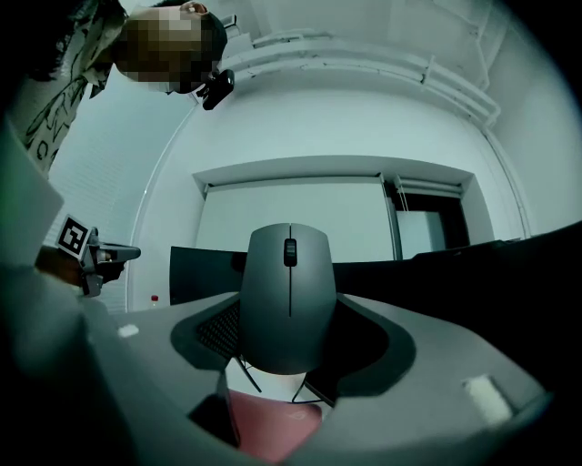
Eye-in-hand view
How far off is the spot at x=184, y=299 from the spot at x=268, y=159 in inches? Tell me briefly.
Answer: Around 32.4 inches.
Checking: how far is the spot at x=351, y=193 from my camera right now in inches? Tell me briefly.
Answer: 30.4 inches or so.
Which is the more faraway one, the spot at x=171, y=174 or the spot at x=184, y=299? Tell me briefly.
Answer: The spot at x=171, y=174 is farther.
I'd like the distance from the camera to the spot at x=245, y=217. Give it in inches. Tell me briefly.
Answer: Looks like 33.1 inches.
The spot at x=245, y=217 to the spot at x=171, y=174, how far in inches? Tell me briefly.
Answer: Around 22.9 inches, point to point.
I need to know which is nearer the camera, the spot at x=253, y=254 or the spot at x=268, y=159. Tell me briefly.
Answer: The spot at x=253, y=254 is closer.
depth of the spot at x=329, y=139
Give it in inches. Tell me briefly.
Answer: I'd say 28.9 inches.
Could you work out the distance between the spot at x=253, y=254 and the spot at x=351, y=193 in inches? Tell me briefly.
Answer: 31.8 inches or so.
